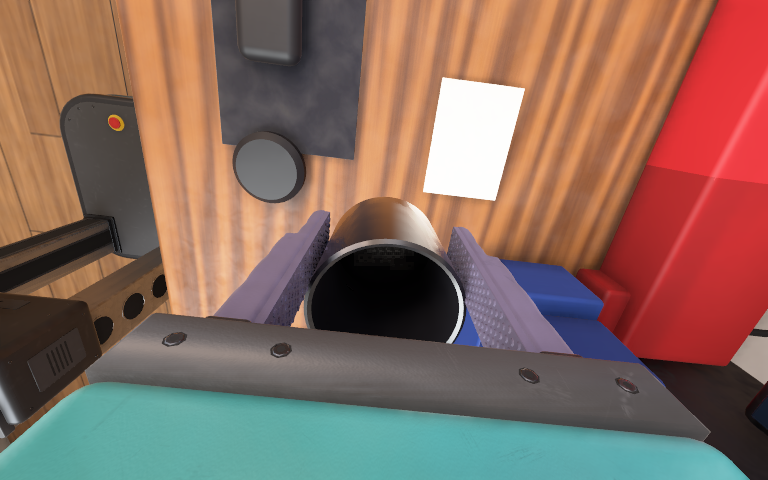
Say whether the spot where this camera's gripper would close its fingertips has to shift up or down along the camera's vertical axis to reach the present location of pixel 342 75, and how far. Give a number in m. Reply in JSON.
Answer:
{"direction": "up", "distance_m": 0.248}

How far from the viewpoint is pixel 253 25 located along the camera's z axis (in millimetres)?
409

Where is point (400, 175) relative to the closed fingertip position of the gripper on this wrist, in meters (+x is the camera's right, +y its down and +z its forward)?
(0.025, -0.109, 0.317)

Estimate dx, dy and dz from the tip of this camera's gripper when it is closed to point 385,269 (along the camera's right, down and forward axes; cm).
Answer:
(-0.3, 2.8, 4.3)

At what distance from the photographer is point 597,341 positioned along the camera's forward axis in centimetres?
42.3

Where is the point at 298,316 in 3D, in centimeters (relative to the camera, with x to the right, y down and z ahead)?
(-18.1, 16.2, 64.0)

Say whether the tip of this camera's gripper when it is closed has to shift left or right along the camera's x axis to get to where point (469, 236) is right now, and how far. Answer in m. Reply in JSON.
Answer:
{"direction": "right", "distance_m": 0.049}

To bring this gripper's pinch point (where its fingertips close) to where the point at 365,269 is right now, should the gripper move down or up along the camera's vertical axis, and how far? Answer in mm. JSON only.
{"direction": "down", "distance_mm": 28}

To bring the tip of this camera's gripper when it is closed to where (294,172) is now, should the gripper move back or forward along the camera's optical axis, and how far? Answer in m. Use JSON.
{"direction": "forward", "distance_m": 0.290}

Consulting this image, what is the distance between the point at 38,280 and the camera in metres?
0.850

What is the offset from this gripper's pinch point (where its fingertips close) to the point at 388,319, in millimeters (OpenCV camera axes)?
(-1, 62, 13)

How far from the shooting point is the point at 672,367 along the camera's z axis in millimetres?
544

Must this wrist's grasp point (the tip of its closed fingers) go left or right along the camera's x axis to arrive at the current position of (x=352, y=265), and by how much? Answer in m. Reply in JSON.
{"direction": "left", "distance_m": 0.030}

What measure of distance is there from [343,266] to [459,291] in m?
0.118

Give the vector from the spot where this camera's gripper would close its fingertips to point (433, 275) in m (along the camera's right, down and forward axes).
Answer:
(0.033, 0.030, 0.017)

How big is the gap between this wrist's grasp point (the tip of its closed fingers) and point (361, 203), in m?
0.035

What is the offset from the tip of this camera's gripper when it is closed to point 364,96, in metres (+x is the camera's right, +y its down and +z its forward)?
(-0.035, -0.224, 0.270)

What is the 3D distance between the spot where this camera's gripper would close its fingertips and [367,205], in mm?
26

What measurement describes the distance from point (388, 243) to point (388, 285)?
117 millimetres

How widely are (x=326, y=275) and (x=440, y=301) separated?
0.255 ft
